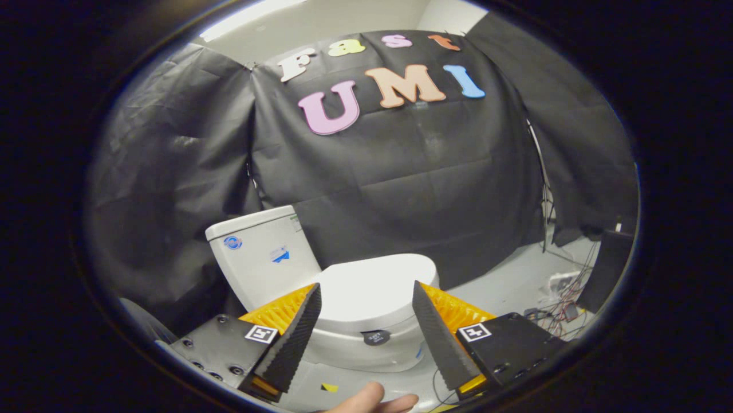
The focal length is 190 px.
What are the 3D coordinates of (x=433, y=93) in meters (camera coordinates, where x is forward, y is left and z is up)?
(0.682, -0.297, 0.656)

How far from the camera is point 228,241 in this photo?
391 millimetres

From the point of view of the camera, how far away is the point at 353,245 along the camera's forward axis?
85.5cm

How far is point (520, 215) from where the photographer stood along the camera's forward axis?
2.531 ft

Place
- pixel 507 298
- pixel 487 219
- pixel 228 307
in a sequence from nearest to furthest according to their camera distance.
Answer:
pixel 228 307 → pixel 507 298 → pixel 487 219

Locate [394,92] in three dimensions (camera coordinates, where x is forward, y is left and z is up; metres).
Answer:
(0.697, -0.111, 0.653)

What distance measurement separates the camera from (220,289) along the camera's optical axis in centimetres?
47.4

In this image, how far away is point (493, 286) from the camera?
703mm

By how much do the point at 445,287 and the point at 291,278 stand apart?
737 mm

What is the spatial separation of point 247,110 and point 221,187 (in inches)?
22.24

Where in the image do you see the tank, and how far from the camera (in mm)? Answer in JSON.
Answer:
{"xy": [261, 254], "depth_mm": 475}

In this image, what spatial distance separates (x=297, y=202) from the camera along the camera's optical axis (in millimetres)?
854

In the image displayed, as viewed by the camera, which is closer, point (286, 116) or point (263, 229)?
point (263, 229)

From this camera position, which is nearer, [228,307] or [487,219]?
[228,307]

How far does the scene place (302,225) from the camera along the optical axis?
34.04 inches

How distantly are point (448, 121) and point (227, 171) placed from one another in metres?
1.039

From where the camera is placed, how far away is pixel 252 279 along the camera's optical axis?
1.373 ft

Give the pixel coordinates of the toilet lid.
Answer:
(372, 287)

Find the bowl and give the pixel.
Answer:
(366, 350)

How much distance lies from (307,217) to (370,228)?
0.306 meters

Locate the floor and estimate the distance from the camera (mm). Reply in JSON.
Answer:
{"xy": [504, 287], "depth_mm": 662}
